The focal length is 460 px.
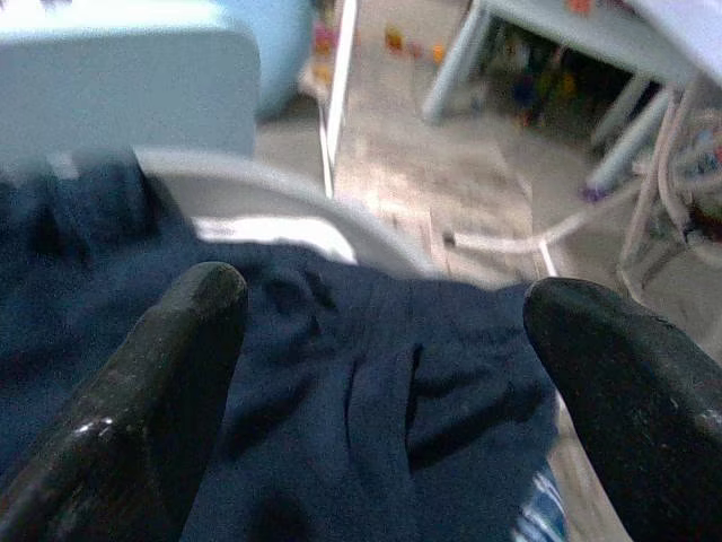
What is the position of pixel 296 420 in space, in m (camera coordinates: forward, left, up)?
(0.167, 0.025, -0.054)

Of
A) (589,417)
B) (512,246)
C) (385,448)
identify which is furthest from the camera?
(512,246)

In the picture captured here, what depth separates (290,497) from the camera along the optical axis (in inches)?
5.87

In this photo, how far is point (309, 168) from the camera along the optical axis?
0.634m

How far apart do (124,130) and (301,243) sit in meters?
0.145

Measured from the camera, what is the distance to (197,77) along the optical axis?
0.341m

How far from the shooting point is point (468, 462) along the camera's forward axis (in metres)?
0.177

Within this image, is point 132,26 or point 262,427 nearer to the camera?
point 262,427

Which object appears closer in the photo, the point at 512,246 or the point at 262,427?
the point at 262,427

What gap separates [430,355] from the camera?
204 millimetres

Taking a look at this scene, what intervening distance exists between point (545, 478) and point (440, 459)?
4.7cm

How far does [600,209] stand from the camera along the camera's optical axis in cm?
101.3

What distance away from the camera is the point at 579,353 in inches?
3.39

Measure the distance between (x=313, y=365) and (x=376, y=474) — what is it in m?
0.054

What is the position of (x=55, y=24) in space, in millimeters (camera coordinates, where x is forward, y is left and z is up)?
(265, 179, 144)

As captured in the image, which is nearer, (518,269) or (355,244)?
(355,244)

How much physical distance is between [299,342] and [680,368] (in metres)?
0.154

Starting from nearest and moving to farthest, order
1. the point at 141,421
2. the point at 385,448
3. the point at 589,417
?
the point at 141,421, the point at 589,417, the point at 385,448

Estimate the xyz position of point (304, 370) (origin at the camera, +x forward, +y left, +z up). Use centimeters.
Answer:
(18.6, 2.5, -4.0)

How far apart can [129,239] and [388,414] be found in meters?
0.166

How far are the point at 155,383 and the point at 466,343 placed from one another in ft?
0.568

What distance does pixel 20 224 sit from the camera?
206mm

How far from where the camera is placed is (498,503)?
0.169 m
